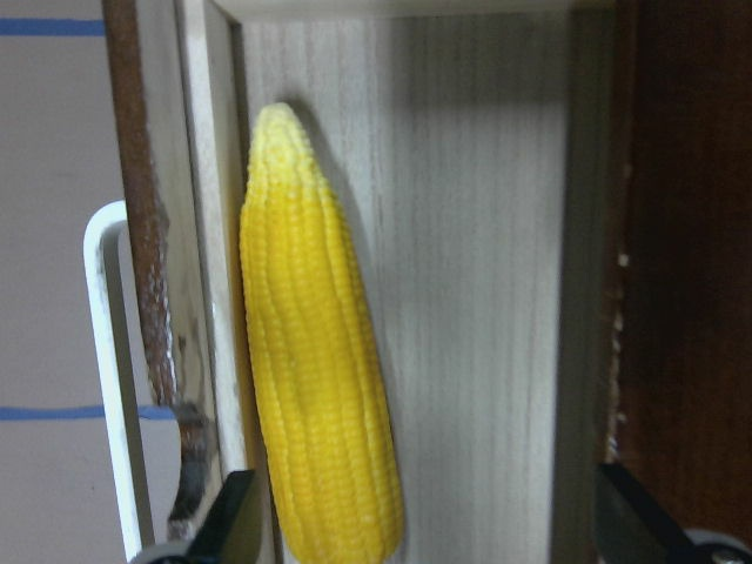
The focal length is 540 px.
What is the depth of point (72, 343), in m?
0.359
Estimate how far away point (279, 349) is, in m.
0.201
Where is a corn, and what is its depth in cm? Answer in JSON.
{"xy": [317, 376], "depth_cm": 20.4}
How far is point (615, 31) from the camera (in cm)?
15.7
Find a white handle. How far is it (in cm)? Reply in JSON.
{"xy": [106, 226], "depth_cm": 20.2}
